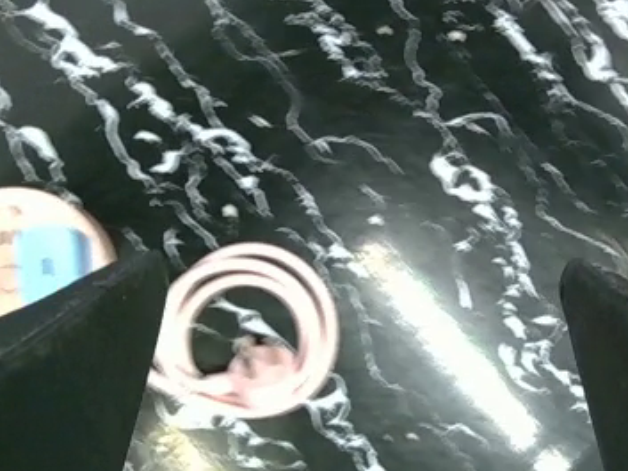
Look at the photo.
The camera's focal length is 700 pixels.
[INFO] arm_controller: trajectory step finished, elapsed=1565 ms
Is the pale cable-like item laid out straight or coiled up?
It is coiled up into a ring.
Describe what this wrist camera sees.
A pale pinkish coil of cable or tubing lies on a dark, shiny surface with white marble-like veins. At the left edge is part of a round, pale object with a light blue item on it, and dark gripper fingers show at both lower sides. A bright streak of light reflects off the surface.
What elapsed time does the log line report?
The log line reports an elapsed time of 1565 ms.
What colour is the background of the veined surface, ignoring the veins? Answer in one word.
Black
What's the depth to the point at (0, 271), in cm? No need to be exact.
39cm
